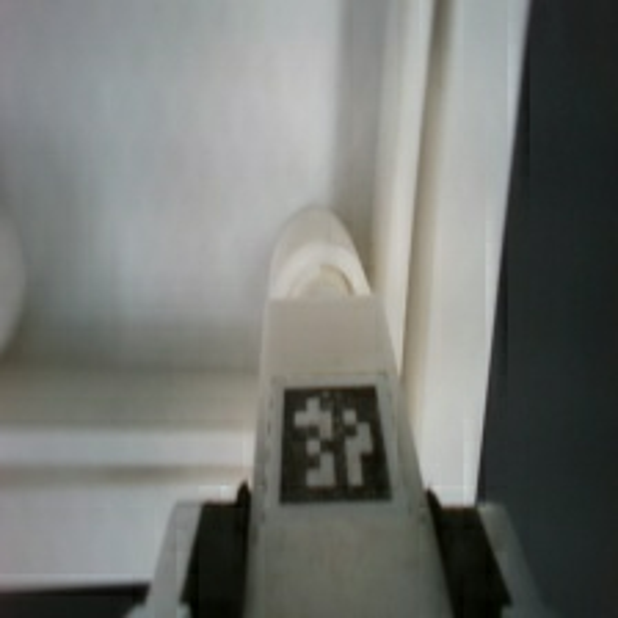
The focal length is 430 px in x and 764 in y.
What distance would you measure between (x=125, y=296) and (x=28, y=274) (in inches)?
1.26

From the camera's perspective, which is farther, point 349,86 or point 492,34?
point 349,86

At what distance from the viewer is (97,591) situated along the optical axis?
17.5 cm

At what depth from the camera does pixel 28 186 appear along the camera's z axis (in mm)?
145

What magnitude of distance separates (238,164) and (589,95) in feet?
0.409

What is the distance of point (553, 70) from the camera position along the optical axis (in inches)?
6.01

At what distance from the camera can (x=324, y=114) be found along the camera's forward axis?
149 millimetres

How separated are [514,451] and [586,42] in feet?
0.296

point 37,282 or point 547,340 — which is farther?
point 547,340

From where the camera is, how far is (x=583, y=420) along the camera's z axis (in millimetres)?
179

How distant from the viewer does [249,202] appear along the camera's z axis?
0.499ft

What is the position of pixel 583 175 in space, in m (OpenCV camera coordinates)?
(0.099, -0.027, 0.161)

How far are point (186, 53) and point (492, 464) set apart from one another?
0.481ft

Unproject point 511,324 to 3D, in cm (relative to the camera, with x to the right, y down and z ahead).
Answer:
(7.7, 0.4, 16.9)

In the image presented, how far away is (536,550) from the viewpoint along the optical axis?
189 millimetres

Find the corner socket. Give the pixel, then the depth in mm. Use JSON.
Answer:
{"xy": [318, 263], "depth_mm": 128}

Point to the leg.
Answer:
[332, 387]

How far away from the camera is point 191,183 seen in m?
0.150
